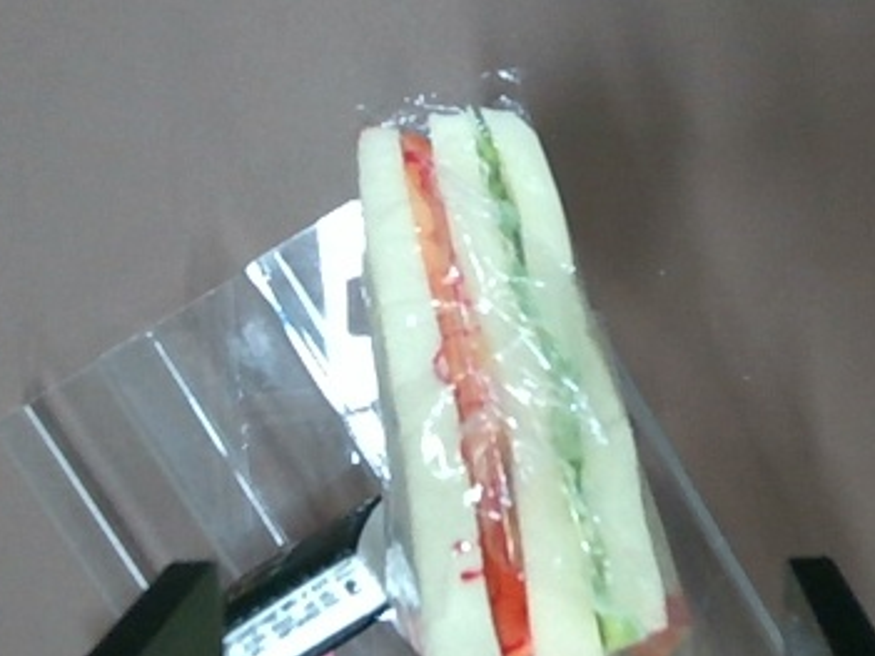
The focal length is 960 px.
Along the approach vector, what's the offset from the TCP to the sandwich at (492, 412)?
Approx. 0.047 meters.

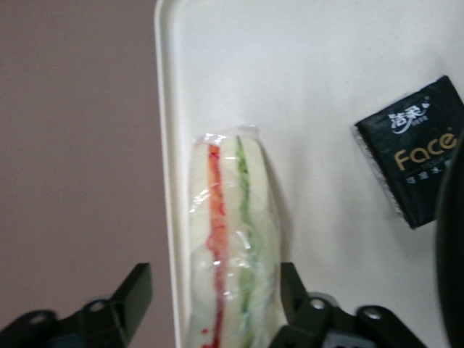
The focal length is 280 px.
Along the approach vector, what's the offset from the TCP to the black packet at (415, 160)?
Approx. 0.010 meters.

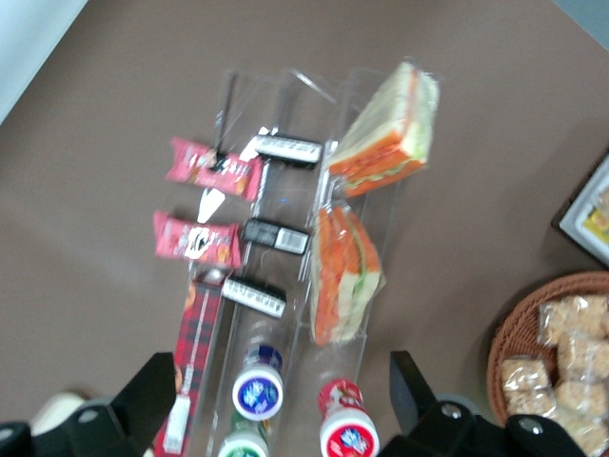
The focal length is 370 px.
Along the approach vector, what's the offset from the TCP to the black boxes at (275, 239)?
Approx. 0.260 meters.

